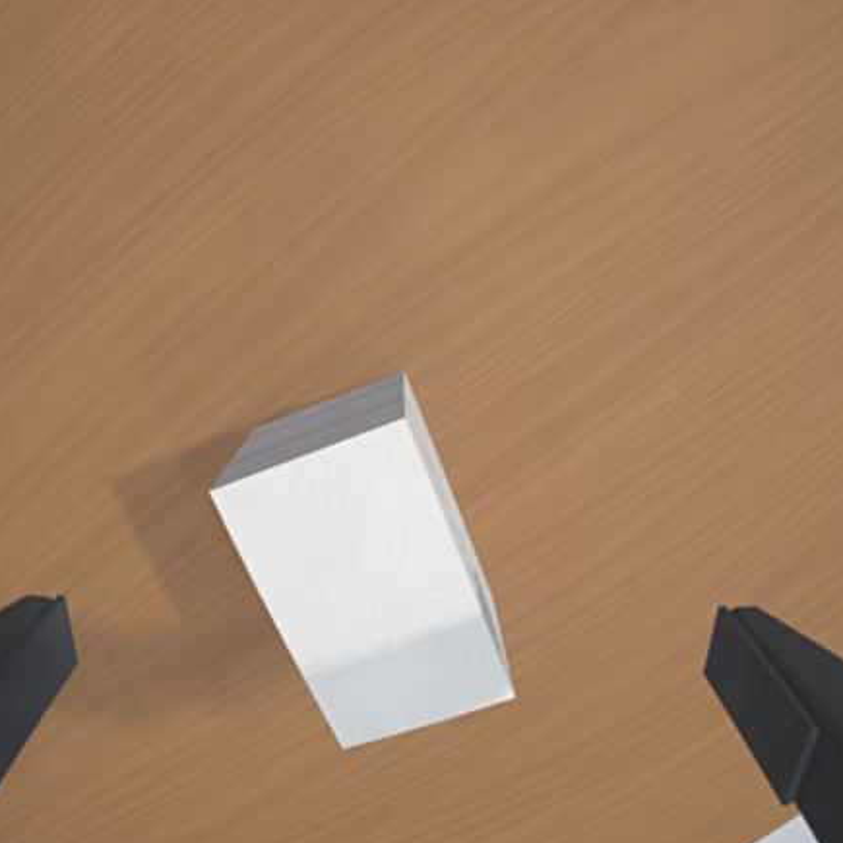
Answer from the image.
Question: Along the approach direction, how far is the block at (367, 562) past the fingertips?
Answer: Roughly 2.1 centimeters.

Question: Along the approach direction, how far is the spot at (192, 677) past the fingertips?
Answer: Roughly 5.7 centimeters.

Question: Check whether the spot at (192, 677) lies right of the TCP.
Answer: No.

